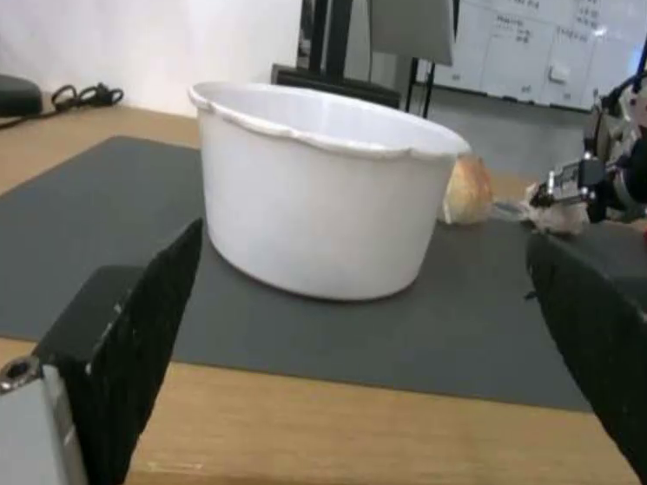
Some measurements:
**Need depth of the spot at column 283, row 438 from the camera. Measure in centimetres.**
Looks like 19.9 centimetres.

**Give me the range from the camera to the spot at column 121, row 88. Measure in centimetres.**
It's about 74.4 centimetres away.

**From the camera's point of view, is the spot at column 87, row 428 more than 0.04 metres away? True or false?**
True.

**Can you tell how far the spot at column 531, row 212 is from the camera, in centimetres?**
Roughly 53.0 centimetres.

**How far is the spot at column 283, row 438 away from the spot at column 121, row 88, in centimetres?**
That's roughly 69.6 centimetres.

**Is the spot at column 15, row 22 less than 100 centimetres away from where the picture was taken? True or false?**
True.

